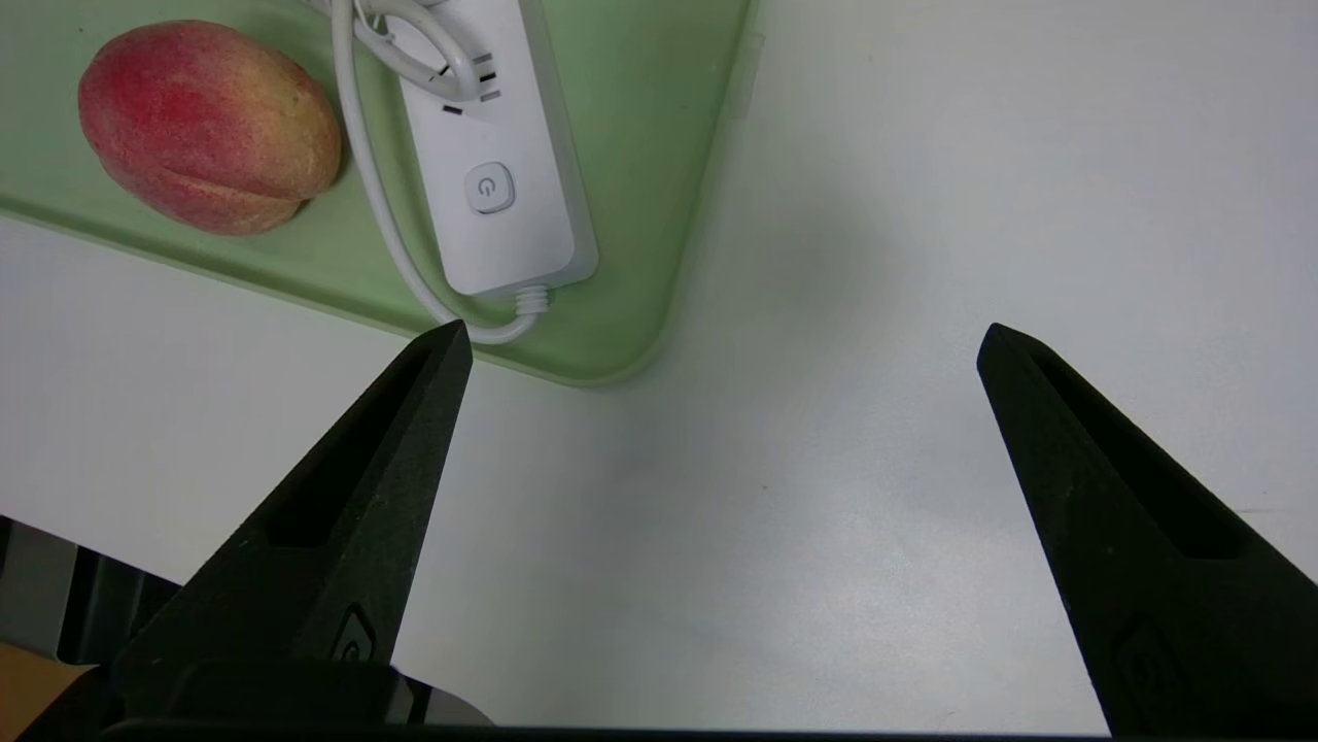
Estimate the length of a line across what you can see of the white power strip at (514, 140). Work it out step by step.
True span ≈ 5.3 cm
Endpoints: (419, 162), (568, 128)
Apparent span = √((568 − 419)² + (162 − 128)²) = 153 px
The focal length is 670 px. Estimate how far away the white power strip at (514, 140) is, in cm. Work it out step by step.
Distance = focal length × true span / apparent span = 670 × 5.3 / 153 = 23.2 cm
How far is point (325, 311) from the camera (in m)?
0.273
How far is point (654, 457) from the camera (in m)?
0.255
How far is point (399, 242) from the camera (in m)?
0.234
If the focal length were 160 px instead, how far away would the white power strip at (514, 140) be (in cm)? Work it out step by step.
Distance = focal length × true span / apparent span = 160 × 5.3 / 153 = 5.5 cm
